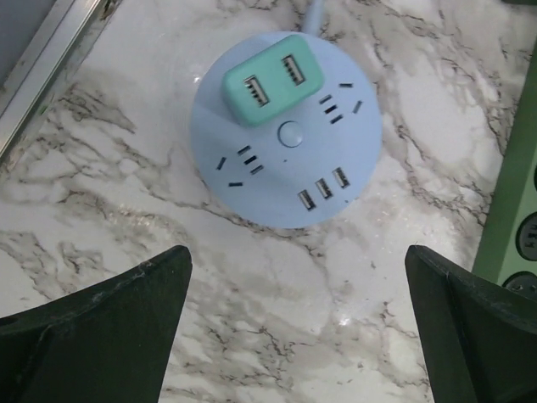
Quick check: is the hand left or right of the mint-green plug in the frame?
Right
Would a straight approach by the gripper miss the round light-blue socket by more than 0.7 cm? Write 1 for yes and 0 for no.
1
Quick one: in the image, is the round light-blue socket down or up from the mint-green plug?
Down
